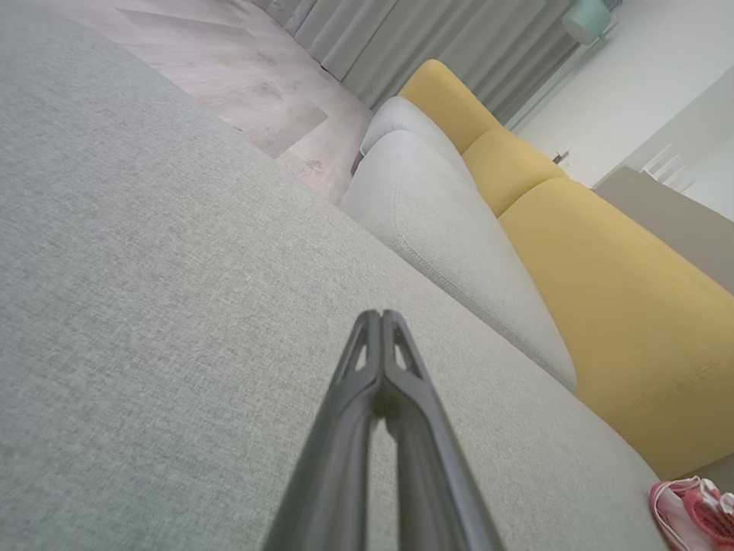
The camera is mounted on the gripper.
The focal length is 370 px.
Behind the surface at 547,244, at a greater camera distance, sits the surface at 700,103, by 12 in.
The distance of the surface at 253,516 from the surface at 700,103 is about 86 in.
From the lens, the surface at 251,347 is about 7 in away.
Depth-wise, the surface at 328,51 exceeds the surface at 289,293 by 116 in.
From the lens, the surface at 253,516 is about 5 in away.
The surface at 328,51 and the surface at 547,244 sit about 109 in from each other.
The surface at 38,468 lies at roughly 4 in from the camera.
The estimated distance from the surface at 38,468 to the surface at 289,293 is 6 in.
